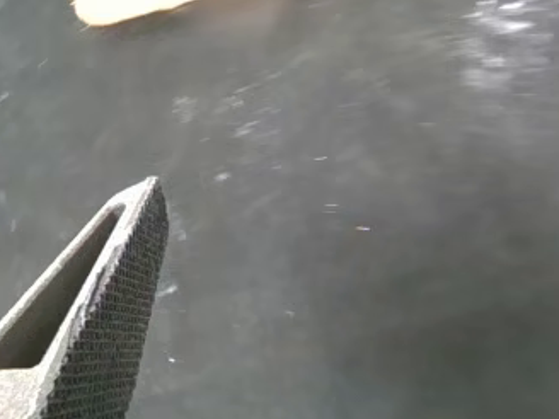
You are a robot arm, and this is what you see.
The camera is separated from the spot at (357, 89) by 360 millimetres.
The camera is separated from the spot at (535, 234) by 285 millimetres.
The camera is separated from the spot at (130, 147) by 375 millimetres.
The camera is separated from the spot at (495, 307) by 270 millimetres.
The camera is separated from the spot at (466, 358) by 261 millimetres.
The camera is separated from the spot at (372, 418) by 255 millimetres.
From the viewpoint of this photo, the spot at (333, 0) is 407 millimetres away.
